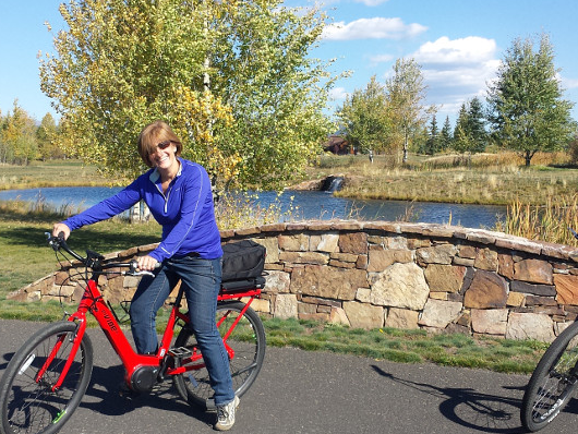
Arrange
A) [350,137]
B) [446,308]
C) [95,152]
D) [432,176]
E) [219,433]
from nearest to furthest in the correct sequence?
[219,433] < [446,308] < [95,152] < [432,176] < [350,137]

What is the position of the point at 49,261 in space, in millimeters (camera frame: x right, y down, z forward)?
(-5421, 1001, 14190)

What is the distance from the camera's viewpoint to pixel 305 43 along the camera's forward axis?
15521 mm

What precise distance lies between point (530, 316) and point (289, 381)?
2994 millimetres

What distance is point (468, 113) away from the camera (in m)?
73.3

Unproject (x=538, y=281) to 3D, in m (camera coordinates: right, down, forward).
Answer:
(2.63, 0.69, 6.69)

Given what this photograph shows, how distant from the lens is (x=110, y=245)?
17846mm

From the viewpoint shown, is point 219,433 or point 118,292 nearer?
point 219,433

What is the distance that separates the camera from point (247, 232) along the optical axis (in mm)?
7746

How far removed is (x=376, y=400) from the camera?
482 centimetres

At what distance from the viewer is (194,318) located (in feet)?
14.0

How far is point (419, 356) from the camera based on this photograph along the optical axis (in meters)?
5.83

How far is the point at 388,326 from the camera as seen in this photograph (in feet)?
23.9

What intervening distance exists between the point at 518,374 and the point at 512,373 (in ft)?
0.18

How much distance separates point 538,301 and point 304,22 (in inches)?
421

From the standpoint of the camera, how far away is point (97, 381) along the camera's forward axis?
5.19 metres

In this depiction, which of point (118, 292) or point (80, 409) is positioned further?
point (118, 292)

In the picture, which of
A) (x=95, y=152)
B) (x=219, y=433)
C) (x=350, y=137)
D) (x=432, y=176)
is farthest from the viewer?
(x=350, y=137)

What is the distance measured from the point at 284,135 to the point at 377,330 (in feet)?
28.5

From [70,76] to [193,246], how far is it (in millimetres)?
17438

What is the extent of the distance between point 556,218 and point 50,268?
9557 millimetres

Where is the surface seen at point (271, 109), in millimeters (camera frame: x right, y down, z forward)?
(-434, -2586, 15203)

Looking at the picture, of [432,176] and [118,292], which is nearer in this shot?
[118,292]
